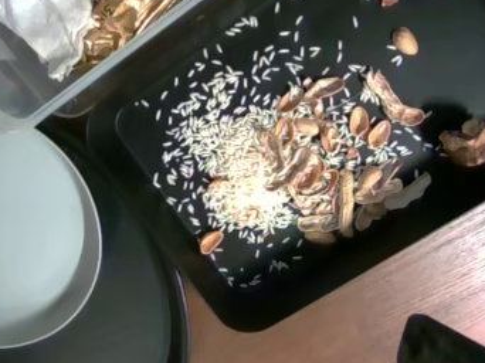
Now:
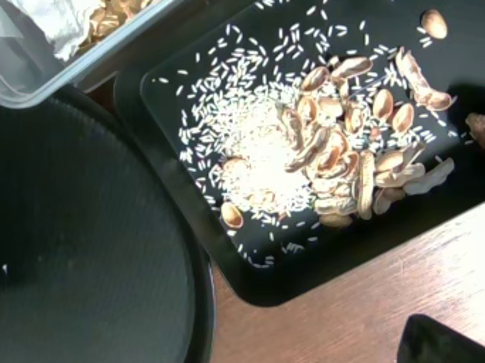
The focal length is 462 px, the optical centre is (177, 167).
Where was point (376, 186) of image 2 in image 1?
[356, 203]
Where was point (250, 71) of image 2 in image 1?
[228, 93]
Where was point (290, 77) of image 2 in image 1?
[266, 98]
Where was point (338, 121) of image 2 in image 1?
[314, 140]
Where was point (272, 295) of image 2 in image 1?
[256, 307]
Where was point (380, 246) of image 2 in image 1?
[360, 259]
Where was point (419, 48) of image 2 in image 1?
[389, 68]
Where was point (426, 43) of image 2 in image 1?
[397, 61]
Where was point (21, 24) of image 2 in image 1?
[15, 47]
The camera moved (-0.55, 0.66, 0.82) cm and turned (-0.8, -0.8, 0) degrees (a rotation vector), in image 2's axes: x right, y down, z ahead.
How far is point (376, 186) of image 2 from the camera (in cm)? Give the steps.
Same point in image 1: (356, 203)
Lens distortion: small
Corrected for the turn = (356, 203) rotated by (0.8, 0.8, 0) degrees = (363, 197)
Parallax in x = 363 - 376 = -13 px
Pixels from centre = 363 - 177 = 186 px
Depth = (focal length × move right - pixels from centre × move ahead) / parallax = (462 × (-0.55) - 186 × 0.82) / (-13) = (-254.1 - 152.52) / (-13) = -406.62 / (-13) = 31.3 cm
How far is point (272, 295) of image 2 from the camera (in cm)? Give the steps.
Same point in image 1: (256, 307)
Lens distortion: small
Corrected for the turn = (256, 307) rotated by (0.8, 0.8, 0) degrees = (262, 300)
Parallax in x = 262 - 272 = -10 px
Pixels from centre = 262 - 177 = 85 px
Depth = (focal length × move right - pixels from centre × move ahead) / parallax = (462 × (-0.55) - 85 × 0.82) / (-10) = (-254.1 - 69.7) / (-10) = -323.8 / (-10) = 32.4 cm
